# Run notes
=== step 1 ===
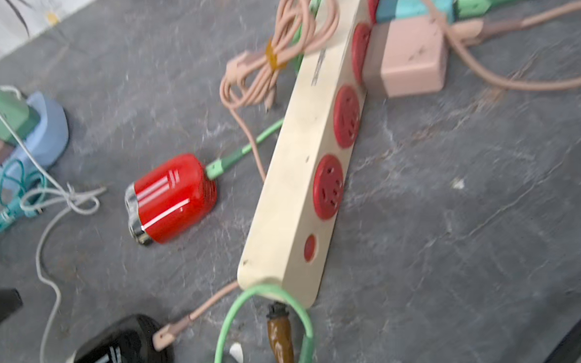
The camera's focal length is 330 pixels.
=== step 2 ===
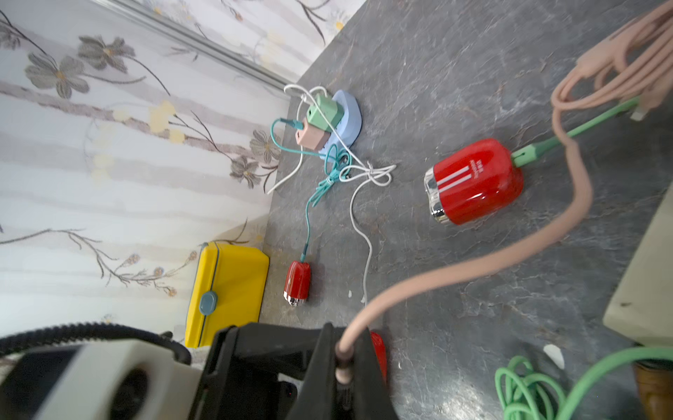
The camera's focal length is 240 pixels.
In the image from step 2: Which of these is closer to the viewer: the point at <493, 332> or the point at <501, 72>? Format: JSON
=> {"estimate": "point at <493, 332>"}
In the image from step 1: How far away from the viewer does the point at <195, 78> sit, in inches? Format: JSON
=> {"estimate_in": 13.1}
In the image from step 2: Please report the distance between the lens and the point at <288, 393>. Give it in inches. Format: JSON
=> {"estimate_in": 6.5}
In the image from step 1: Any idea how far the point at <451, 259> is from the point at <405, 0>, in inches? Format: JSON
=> {"estimate_in": 6.2}
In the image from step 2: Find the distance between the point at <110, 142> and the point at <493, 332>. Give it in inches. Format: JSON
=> {"estimate_in": 32.6}
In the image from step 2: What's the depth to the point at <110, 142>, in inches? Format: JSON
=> {"estimate_in": 22.9}
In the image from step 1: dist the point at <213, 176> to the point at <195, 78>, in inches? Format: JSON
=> {"estimate_in": 5.1}
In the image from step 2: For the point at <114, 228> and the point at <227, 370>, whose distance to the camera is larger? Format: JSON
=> {"estimate": "point at <114, 228>"}
